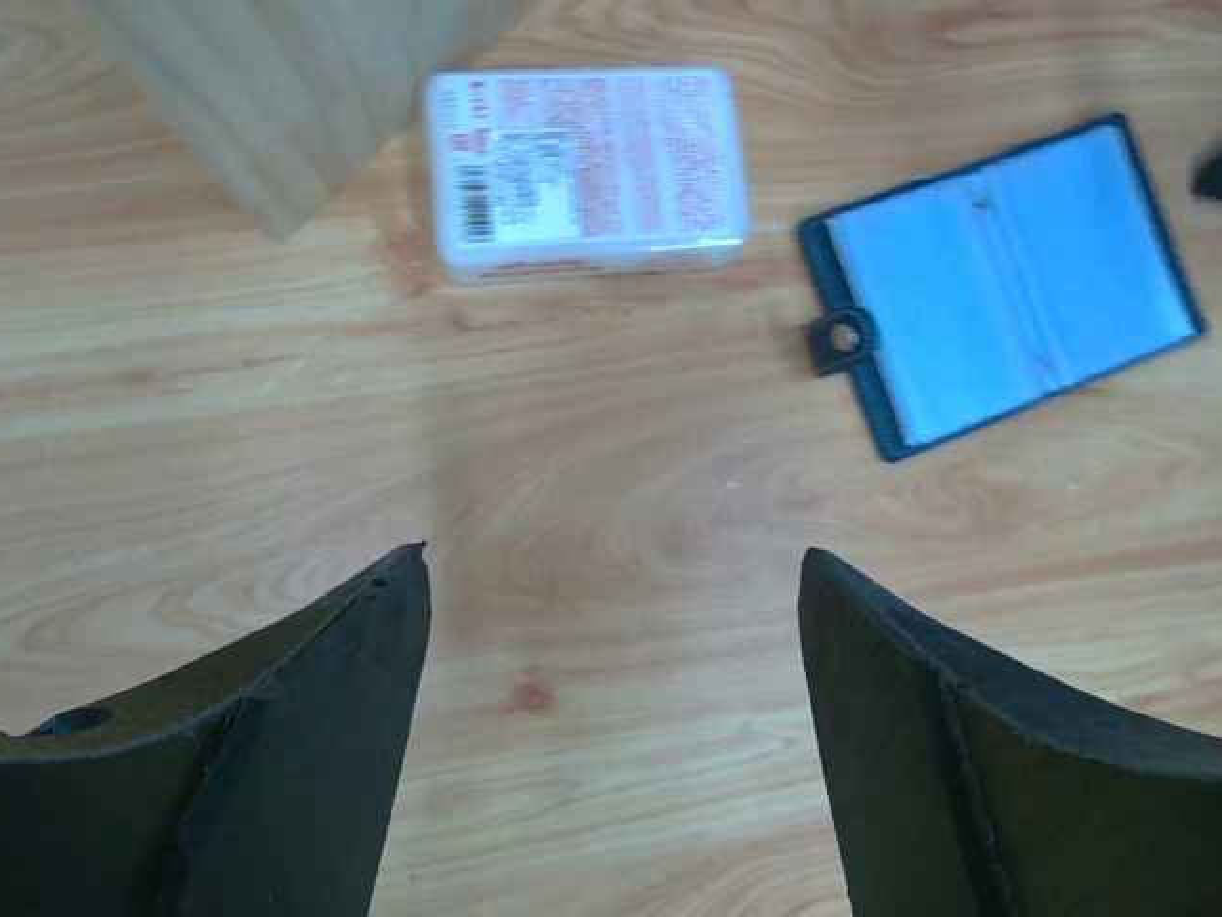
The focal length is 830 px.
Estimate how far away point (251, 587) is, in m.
0.29
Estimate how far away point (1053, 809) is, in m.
0.06
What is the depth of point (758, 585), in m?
0.32
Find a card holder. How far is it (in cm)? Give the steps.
Pixel: (1001, 266)
Edge pixels: (944, 174), (1033, 404)
Size in pixels = √((1033 − 944)² + (404 − 174)²) = 247 px
Real size ≈ 10.0 cm
Distance = focal length × real size / size in pixels = 830 × 10.0 / 247 = 33.6 cm
